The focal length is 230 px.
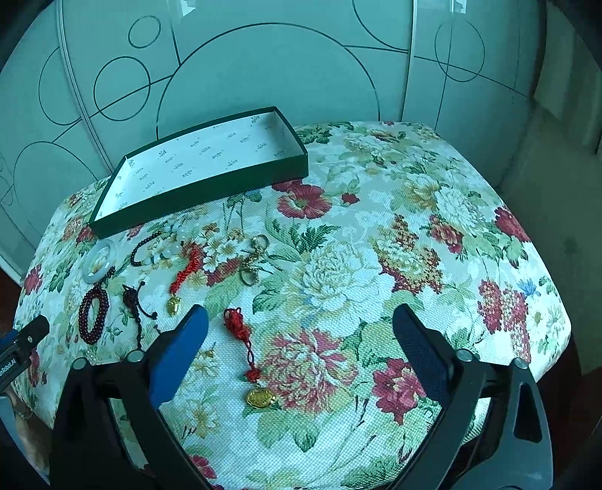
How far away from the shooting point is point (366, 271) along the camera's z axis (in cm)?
20.6

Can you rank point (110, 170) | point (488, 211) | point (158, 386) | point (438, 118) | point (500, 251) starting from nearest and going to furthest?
point (158, 386) < point (500, 251) < point (488, 211) < point (110, 170) < point (438, 118)

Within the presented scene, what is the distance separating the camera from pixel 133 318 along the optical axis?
18.3cm

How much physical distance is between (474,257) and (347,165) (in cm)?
20.8

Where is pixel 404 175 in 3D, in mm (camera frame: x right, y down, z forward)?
(145, -94, 294)

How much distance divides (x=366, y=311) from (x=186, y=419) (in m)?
0.176

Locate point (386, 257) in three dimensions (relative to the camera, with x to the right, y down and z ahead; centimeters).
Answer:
(8.2, 1.4, 21.4)

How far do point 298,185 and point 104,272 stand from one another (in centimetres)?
27.6

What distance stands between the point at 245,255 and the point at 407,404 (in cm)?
19.9

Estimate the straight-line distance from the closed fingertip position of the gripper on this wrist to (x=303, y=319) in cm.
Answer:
5.9

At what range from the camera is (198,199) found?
27.0 centimetres

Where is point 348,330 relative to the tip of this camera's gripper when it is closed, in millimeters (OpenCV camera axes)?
(37, 33, 44)

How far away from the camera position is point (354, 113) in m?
0.441

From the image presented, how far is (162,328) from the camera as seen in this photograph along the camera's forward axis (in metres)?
0.178

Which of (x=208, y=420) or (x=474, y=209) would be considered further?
(x=474, y=209)

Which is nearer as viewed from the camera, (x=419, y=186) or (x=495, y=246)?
(x=495, y=246)

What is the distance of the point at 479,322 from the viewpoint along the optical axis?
162mm

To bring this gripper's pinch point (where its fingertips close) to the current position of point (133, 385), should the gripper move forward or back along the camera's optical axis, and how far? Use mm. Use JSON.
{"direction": "back", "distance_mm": 80}

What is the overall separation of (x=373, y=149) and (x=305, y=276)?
9.89 inches

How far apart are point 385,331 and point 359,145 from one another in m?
0.293

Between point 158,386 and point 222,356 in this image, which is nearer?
point 158,386

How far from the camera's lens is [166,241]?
0.244 meters

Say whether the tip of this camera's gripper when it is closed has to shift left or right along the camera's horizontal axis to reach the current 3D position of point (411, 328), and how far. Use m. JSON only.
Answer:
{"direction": "right", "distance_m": 0.046}

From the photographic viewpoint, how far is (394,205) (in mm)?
260

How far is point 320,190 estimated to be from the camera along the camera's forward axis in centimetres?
28.0

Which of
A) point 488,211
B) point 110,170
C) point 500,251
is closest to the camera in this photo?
point 500,251

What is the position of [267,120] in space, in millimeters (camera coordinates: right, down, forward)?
(-66, -240, 406)
